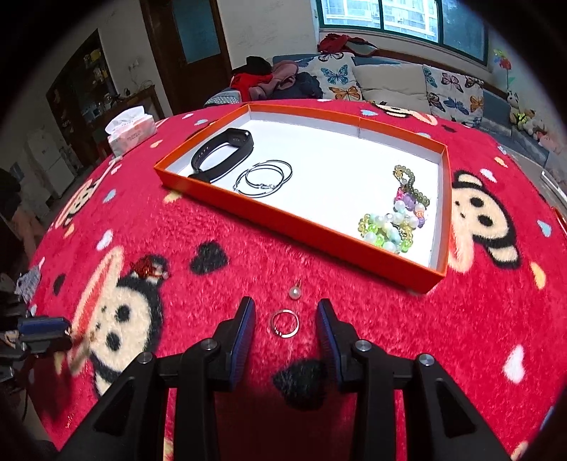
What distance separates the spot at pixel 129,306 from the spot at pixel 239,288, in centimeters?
I get 10.0cm.
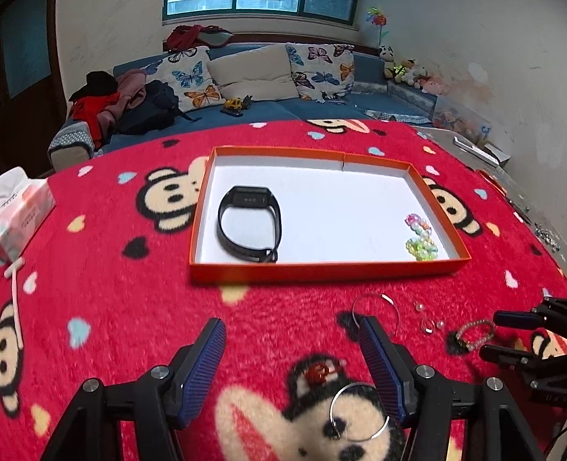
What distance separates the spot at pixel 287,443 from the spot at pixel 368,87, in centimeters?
I get 246.4cm.
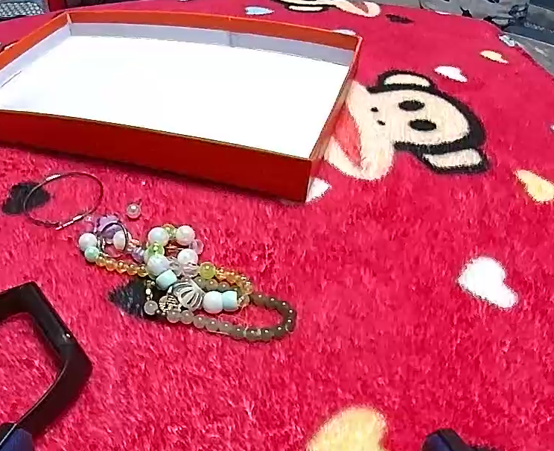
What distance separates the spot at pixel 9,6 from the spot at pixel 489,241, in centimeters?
I get 149.2cm.
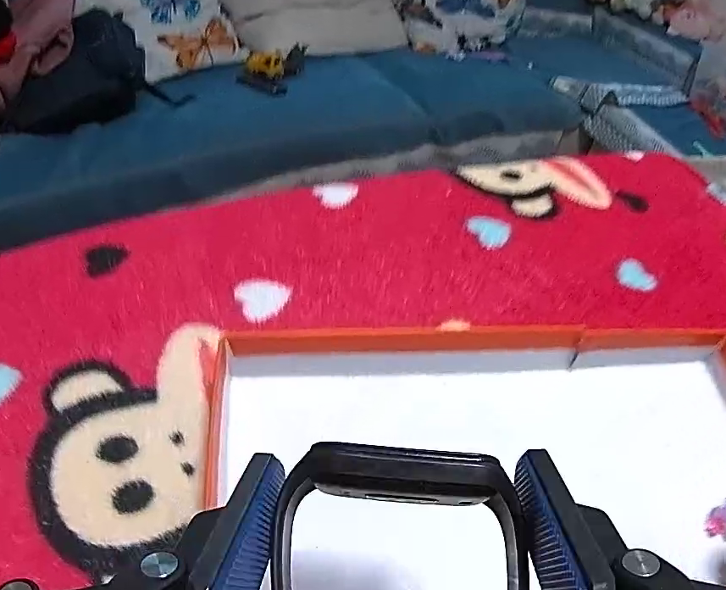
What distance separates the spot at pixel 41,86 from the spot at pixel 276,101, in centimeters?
I get 59.4cm.
